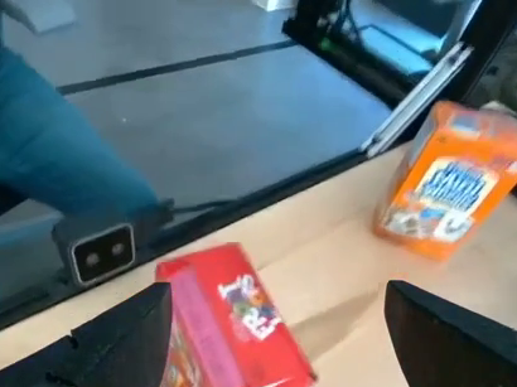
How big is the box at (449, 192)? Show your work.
Real span ≈ 13.2 cm
Endpoints: (417, 252), (495, 112)
Span in the image = √((495 − 417)² + (252 − 112)²) = 160 px
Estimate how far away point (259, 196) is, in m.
0.39
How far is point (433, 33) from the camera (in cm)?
269.7
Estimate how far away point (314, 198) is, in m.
0.40
